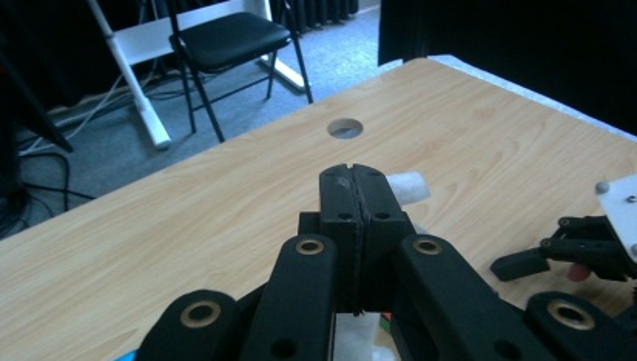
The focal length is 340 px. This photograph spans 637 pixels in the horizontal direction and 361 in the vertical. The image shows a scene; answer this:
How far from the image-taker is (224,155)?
1.463ft

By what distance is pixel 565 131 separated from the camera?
428mm

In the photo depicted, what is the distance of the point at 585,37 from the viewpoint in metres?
0.876

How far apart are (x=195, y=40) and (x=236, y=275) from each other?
1091 mm

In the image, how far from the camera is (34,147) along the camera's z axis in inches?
61.12

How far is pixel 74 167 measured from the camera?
1.441 m

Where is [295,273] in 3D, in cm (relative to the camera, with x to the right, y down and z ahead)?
(-0.4, 1.8, 6.5)

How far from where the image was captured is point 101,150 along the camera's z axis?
151.2 cm

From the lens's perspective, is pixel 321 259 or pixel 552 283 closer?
pixel 321 259

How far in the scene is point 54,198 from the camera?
1.307 meters

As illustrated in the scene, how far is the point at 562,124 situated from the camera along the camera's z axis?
44.0 cm

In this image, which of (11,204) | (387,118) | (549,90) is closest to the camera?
(387,118)

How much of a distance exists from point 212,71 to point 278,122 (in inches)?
28.91

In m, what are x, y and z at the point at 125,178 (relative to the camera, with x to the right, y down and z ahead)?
(-0.788, -0.009, 1.360)

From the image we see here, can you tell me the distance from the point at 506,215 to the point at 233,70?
1878 millimetres

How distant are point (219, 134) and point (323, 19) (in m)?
1.426

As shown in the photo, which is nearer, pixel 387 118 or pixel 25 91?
pixel 387 118

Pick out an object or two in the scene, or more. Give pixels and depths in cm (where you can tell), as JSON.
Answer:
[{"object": "white tissue", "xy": [407, 185]}, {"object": "black folding chair", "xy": [224, 34], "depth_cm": 119.2}]
